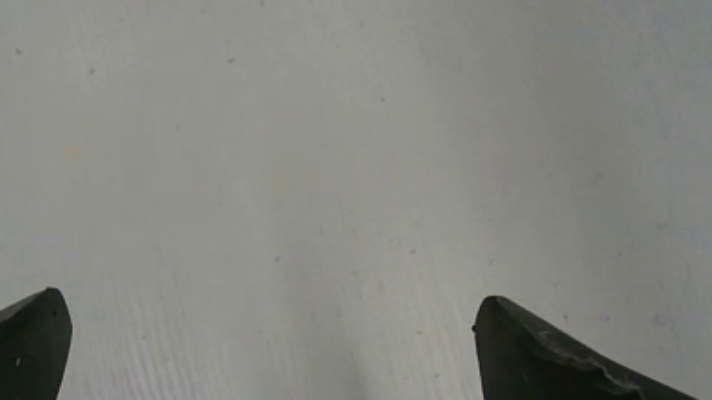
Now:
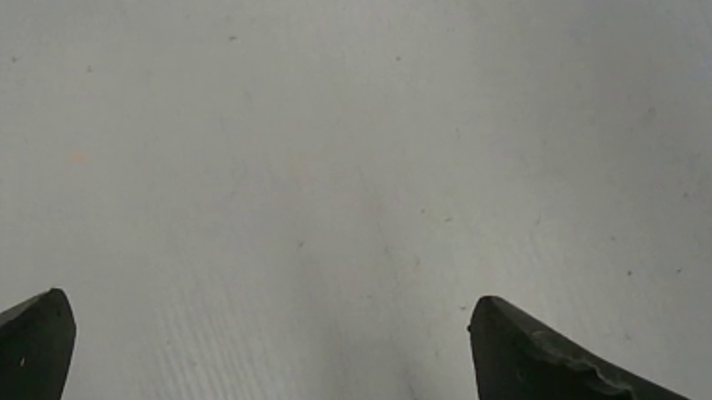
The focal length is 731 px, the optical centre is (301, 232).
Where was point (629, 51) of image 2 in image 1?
[585, 119]
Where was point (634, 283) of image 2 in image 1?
[568, 325]
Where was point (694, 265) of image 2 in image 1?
[620, 314]
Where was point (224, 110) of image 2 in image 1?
[217, 126]
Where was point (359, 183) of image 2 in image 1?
[336, 209]
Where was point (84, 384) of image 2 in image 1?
hidden
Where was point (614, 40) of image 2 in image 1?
[573, 108]
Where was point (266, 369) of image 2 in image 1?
[234, 370]
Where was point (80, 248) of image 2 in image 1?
[67, 240]
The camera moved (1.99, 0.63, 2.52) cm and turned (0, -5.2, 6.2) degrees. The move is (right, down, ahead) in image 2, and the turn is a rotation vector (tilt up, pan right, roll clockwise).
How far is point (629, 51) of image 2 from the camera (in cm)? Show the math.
Same point in image 1: (585, 119)
Lens distortion: small
With the camera's turn undone = (585, 119) rotated by (0, 5.2, -6.2) degrees = (650, 80)
Parallax in y = 80 - 51 = 29 px
Pixels from centre = 80 - 232 = -152 px
Depth = (focal length * move down - pixels from centre * move ahead) / parallax = (731 * 0.63 - (-152) * 2.52) / 29 = (460.53 - (-383.04)) / 29 = 843.57 / 29 = 29.1 cm
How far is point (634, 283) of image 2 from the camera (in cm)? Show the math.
Same point in image 1: (568, 325)
Lens distortion: small
With the camera's turn undone = (568, 325) rotated by (0, 5.2, -6.2) degrees = (655, 294)
Parallax in x = 655 - 634 = 21 px
Pixels from centre = 655 - 301 = 354 px
Depth = (focal length * move right - pixels from centre * move ahead) / parallax = (731 * 1.99 - 354 * 2.52) / 21 = (1454.69 - 892.08) / 21 = 562.61 / 21 = 26.8 cm
